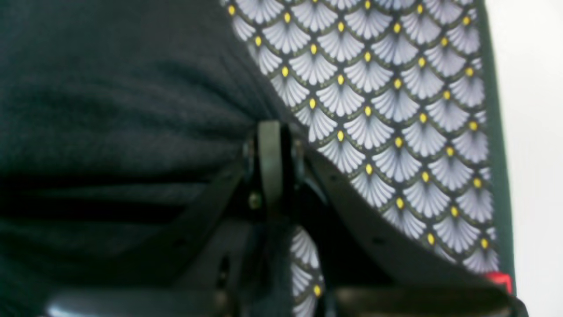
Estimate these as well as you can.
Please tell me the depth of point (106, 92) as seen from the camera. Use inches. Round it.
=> About 5 in
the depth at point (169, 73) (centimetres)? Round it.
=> About 14 cm
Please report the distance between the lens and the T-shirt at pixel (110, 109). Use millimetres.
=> About 135 mm
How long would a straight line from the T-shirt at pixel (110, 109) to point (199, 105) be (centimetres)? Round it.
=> About 5 cm
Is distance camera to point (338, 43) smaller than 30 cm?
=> Yes
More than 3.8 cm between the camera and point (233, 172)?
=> Yes
